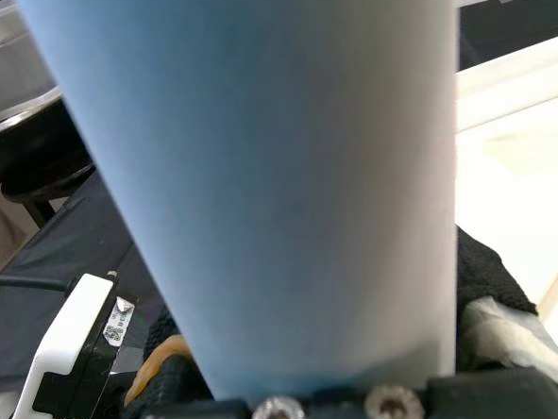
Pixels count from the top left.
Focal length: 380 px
Q: Camera-to-pixel [269, 290] range? Answer in a sentence.
A: It's roughly 5.5cm from the lens.
Q: How much distance separates the camera from pixel [140, 189]? Answer in a sentence.
A: It's 5.1cm away.
Q: Find the depth of pixel [512, 214]. Tell me briefly.
A: Around 25.8cm.
Q: Pixel [284, 350] closer than 10cm to the lens? (yes/no)
A: Yes
Q: How distant is pixel [284, 350] from pixel [140, 189]? Tell me briefly.
A: Straight line: 3.3cm.
